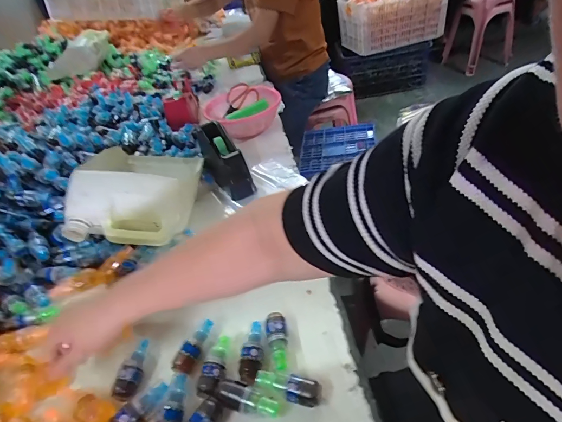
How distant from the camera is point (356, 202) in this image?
0.27 meters

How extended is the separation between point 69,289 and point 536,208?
2.173 ft

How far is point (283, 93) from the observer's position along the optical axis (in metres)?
1.30

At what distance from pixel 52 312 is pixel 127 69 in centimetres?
110.6

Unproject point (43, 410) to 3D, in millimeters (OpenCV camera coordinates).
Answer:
(-310, 260, 450)

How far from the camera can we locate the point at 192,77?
136.2 centimetres

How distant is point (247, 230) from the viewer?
0.37 m

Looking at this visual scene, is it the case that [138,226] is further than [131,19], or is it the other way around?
[131,19]

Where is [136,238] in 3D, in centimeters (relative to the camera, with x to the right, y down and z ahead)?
(-24.6, 4.7, 58.6)

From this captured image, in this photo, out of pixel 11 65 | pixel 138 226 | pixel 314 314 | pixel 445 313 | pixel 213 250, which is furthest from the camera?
pixel 11 65

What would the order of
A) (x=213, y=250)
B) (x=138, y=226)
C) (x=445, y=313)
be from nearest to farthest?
(x=445, y=313) → (x=213, y=250) → (x=138, y=226)

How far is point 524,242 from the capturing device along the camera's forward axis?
182 millimetres

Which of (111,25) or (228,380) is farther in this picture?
(111,25)

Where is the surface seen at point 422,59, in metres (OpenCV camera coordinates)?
(1.006, -1.078, 2.458)

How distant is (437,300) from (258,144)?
740mm

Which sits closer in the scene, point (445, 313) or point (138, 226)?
point (445, 313)

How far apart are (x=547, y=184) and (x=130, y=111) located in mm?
1098

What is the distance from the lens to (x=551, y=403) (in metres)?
0.19

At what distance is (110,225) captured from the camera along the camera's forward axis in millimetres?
594

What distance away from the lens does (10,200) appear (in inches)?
28.13

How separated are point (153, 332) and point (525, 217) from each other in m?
0.50

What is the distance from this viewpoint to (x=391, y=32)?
2.26 meters

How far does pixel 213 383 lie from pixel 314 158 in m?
0.88
